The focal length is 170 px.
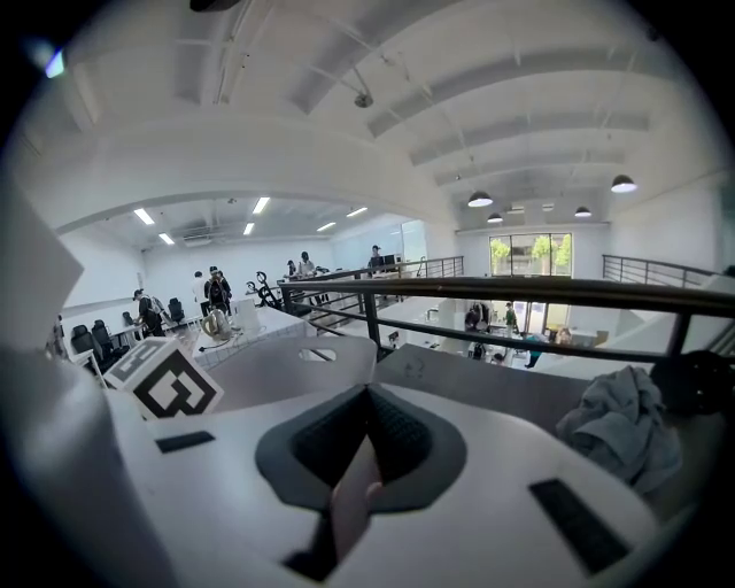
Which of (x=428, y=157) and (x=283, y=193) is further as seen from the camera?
(x=428, y=157)

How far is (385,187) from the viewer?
3.21m

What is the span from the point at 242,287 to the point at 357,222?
177.19 inches

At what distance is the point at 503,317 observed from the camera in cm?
624.4

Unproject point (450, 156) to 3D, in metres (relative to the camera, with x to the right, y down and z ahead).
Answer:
(2.038, -3.524, 3.399)

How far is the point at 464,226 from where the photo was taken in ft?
19.43

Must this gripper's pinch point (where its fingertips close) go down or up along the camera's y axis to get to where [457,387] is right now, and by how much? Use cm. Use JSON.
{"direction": "down", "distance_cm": 20.8}

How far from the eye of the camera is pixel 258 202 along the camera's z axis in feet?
10.37

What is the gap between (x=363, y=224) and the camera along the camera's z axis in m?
5.67

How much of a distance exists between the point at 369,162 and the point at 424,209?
84.99 inches

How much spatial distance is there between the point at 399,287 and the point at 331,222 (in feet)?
20.11

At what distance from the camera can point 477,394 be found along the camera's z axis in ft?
1.28

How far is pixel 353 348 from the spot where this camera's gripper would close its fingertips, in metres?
0.20

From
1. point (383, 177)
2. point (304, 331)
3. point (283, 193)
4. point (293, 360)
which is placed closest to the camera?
point (293, 360)

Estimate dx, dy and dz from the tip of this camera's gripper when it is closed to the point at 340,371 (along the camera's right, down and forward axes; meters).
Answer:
(-0.047, 0.085, 0.197)

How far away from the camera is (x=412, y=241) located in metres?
5.17

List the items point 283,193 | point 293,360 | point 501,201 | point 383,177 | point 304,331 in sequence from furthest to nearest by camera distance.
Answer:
1. point 501,201
2. point 383,177
3. point 283,193
4. point 304,331
5. point 293,360

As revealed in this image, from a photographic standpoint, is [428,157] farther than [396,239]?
No

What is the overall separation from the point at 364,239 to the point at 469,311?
5566mm

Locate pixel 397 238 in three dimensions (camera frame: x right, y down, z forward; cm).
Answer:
(90.1, -186.2, 527.4)

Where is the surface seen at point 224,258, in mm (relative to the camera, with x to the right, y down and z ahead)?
(-4647, -1223, 4531)

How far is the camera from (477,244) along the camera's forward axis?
582.6cm

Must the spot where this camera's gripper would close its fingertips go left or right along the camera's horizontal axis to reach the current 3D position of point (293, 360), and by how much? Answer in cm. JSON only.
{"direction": "left", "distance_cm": 14.7}

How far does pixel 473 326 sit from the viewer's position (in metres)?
6.97

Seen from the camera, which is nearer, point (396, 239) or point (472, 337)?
point (472, 337)

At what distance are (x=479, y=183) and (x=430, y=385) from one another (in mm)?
6518

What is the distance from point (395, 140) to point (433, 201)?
2.31 m
